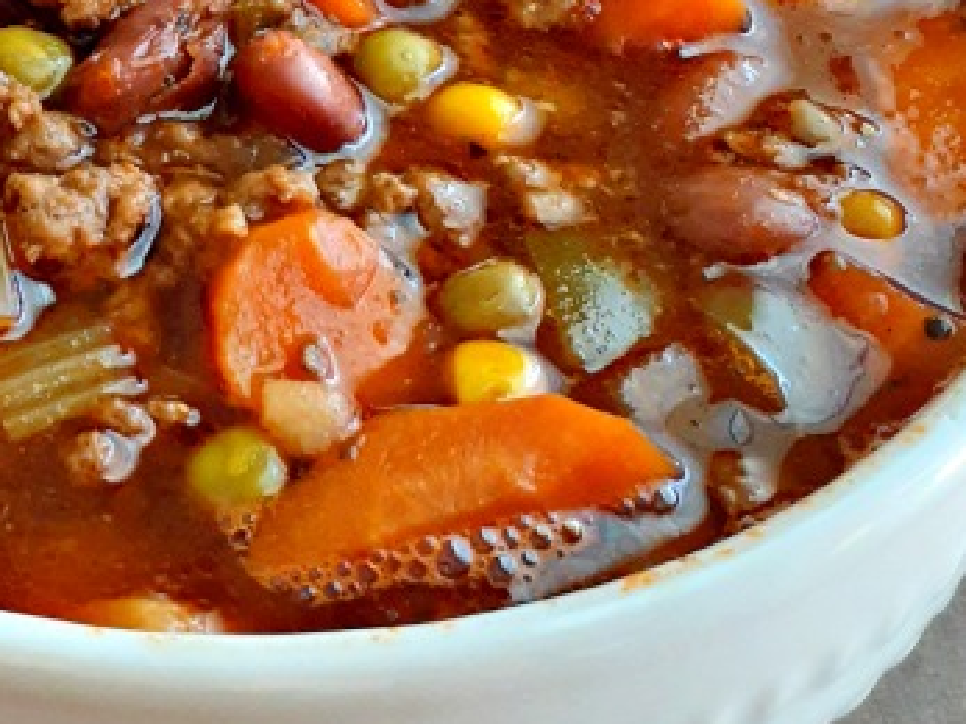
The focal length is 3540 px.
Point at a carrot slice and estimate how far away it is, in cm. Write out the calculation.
Location: (452, 480)
Opposite edges: (257, 530), (652, 441)
Apparent size = √((652 − 257)² + (530 − 441)²) = 405 px
Physical size ≈ 3.6 cm
Distance from the camera = focal length × physical size / apparent size = 3540 × 3.6 / 405 = 31.5 cm
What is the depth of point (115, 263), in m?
0.331
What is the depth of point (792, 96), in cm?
34.9
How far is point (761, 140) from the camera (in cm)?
34.1
